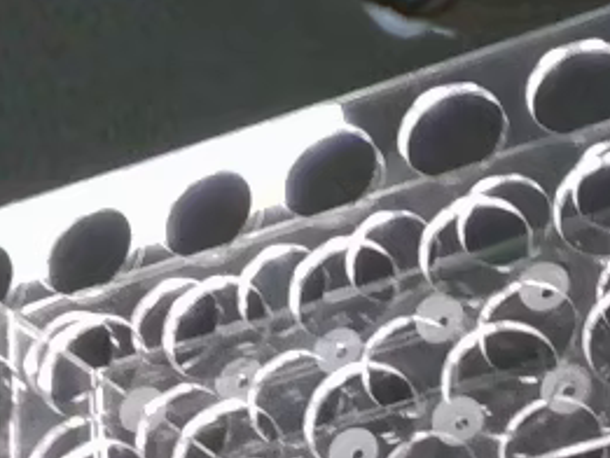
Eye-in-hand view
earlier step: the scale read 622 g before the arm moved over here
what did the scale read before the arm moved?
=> it read 622 g
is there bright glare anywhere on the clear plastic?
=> yes, there's a bright white glare along the upper left part of it.
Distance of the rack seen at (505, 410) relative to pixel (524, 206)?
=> ~4.5 cm
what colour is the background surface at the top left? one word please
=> grey
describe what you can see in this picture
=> a clear plastic rack with rows of round holes fills most of the view, set at an angle against a dark background. small pale discs show through it lower down, and light reflects strongly off its upper left part.
